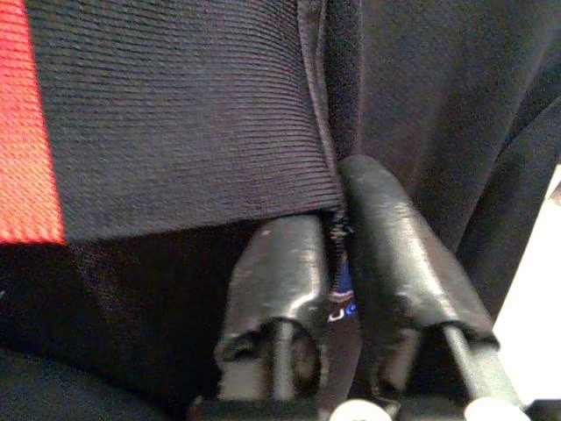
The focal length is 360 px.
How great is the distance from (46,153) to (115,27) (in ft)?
0.083

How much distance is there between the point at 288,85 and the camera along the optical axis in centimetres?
7.8

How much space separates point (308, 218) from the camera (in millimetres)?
69

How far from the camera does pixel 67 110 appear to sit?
2.41 inches

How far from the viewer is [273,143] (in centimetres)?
7.1

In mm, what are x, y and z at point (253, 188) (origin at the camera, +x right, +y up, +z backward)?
(-5, 3, -68)

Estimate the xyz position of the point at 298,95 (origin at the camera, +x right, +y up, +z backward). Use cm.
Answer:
(0.4, 2.5, -7.9)

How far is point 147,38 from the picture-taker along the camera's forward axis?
6.4cm

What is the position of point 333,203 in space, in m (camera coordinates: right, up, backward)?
(0.011, 0.001, -0.073)

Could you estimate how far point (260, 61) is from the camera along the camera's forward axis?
7.4cm

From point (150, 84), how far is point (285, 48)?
0.032 m

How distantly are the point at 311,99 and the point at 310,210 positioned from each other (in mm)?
28

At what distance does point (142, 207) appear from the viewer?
6.3 centimetres

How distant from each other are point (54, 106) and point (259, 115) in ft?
0.119

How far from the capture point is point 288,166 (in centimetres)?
7.1

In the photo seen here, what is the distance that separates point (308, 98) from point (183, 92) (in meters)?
0.028

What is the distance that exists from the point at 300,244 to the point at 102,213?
0.115 ft

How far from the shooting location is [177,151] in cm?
6.7
